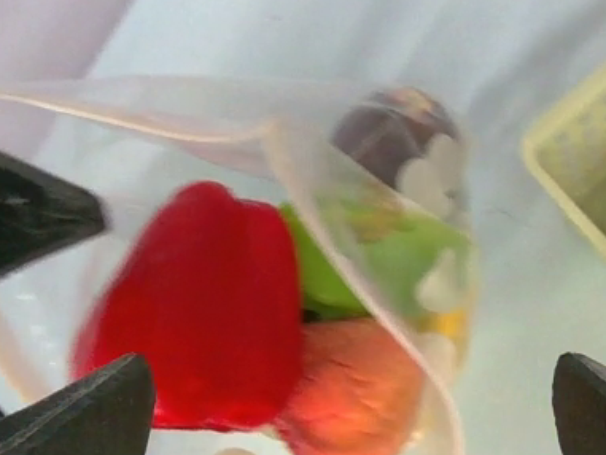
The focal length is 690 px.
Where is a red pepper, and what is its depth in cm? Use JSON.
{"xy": [201, 303], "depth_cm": 22.2}
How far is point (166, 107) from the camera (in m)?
0.524
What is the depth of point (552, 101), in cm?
41.7
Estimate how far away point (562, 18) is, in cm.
42.7
